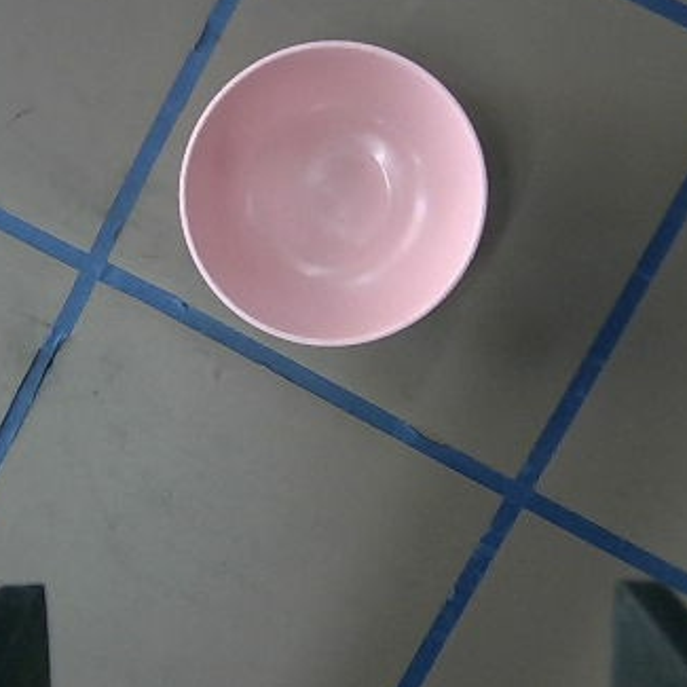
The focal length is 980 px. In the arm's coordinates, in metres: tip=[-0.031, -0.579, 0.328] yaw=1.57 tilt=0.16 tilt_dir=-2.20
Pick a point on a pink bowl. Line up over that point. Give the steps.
Pink bowl: at (335, 176)
Spot straight below the gripper: (359, 365)
Gap right in the image ≈ -0.011 m
Gap up in the image ≈ 0.093 m
Image right, in the arm's axes = (cos(yaw), sin(yaw)) = (cos(1.57), sin(1.57)) = (0.001, 1.000)
Image up, in the arm's axes = (-sin(yaw), cos(yaw)) = (-1.000, 0.001)
Move = gap right × image right + gap up × image up = -0.011 × (0.001, 1.000) + 0.093 × (-1.000, 0.001) = (-0.093, -0.011) m
Target = tip + move = (-0.031, -0.579) + (-0.093, -0.011) = (-0.124, -0.590) m
Distance to move = √((-0.093)² + (-0.011)²) = 0.094 m
Lined up already (within 0.02 m)? 0.094 ≥ 0.02, so no
